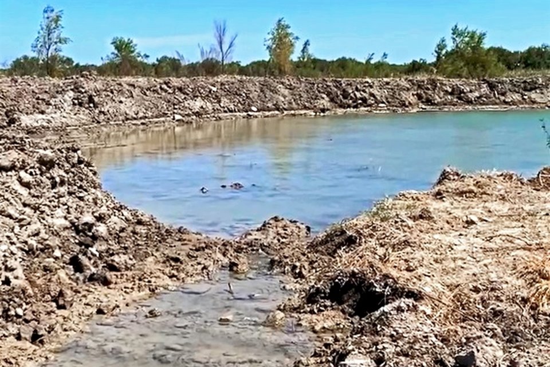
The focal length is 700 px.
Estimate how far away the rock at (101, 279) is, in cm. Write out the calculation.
Edge pixels: (88, 276), (112, 283)
Actual span ≈ 26.9 cm
Span in the image = √((112 − 88)² + (283 − 276)²) = 25 px
Depth = focal length × actual span / span in the image = 700 × 26.9 / 25 = 753.2 cm
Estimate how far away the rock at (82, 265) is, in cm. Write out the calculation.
Edge pixels: (69, 264), (91, 264)
Actual span ≈ 24.0 cm
Span in the image = 91 − 69 = 22 px
Depth = focal length × actual span / span in the image = 700 × 24.0 / 22 = 763.6 cm
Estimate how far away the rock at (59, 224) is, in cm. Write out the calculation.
Edge pixels: (52, 223), (70, 223)
Actual span ≈ 21.1 cm
Span in the image = 70 − 52 = 18 px
Depth = focal length × actual span / span in the image = 700 × 21.1 / 18 = 820.6 cm
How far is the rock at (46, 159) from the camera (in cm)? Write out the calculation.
Edge pixels: (37, 159), (56, 159)
Actual span ≈ 24.5 cm
Span in the image = 56 − 37 = 19 px
Depth = focal length × actual span / span in the image = 700 × 24.5 / 19 = 902.6 cm
